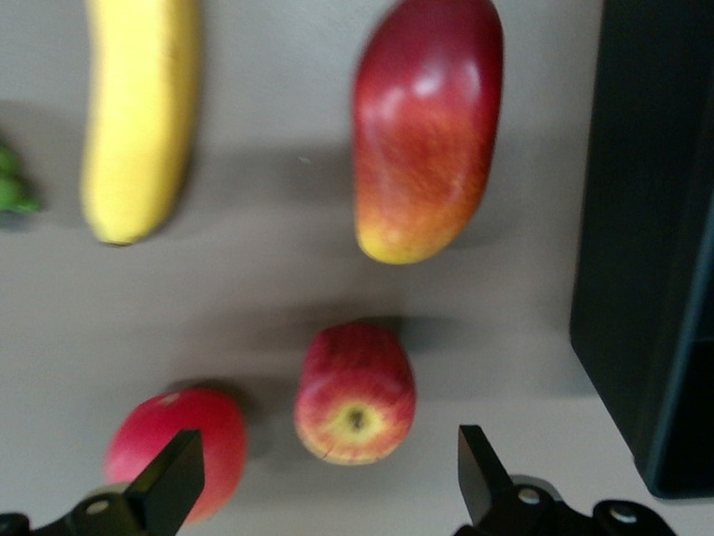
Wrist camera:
Operator: closer one? the surface at (56, 428) / the plain red fruit at (223, 433)
Robot: The plain red fruit at (223, 433)
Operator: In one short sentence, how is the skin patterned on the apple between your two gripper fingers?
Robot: It is red with fine streaks and a pale yellow patch around a dark center.
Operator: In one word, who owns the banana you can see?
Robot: Unknown
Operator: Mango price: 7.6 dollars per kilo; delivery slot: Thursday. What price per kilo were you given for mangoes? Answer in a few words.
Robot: 7.6 dollars per kilo
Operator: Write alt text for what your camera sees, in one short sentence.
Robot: Assorted fruit lies on a pale surface beside a black box, with two black gripper fingers at the bottom.
